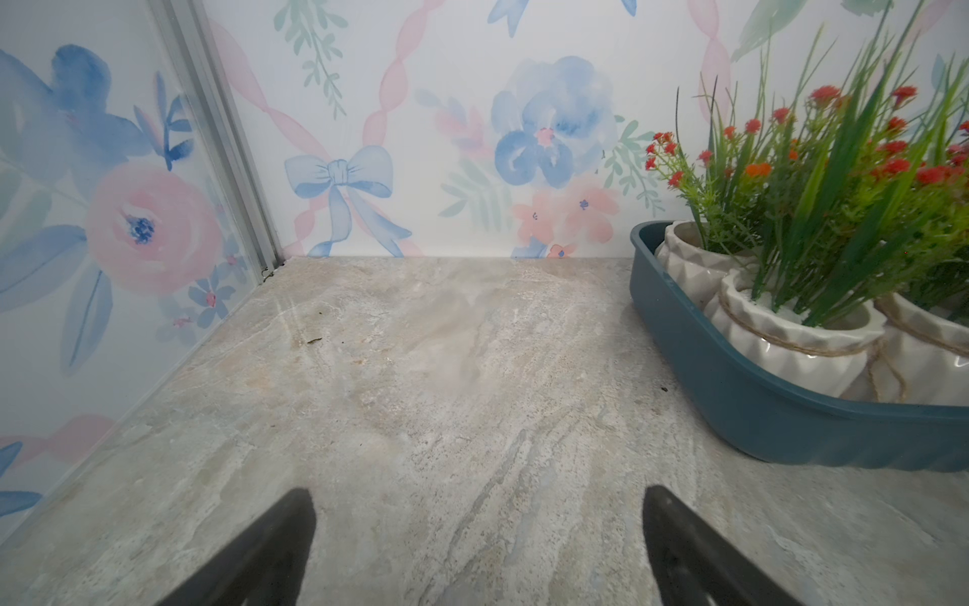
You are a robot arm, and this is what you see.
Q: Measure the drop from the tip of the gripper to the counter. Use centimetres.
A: The tips are 11.0 centimeters up.
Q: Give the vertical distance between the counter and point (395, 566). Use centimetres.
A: It's 0.0 centimeters up.
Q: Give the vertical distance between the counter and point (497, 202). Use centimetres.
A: Its height is 5.6 centimeters.
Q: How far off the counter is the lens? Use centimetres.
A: The camera is at 20.5 centimeters.
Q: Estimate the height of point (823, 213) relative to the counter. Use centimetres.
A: Its height is 13.6 centimeters.
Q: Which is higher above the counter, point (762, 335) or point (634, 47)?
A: Point (634, 47) is higher.
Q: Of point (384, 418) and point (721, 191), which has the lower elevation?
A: It's point (384, 418).
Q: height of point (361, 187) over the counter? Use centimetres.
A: Its height is 7.6 centimeters.
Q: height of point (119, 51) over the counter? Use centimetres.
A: It's 21.6 centimeters up.
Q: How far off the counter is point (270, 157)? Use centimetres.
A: Its height is 11.3 centimeters.
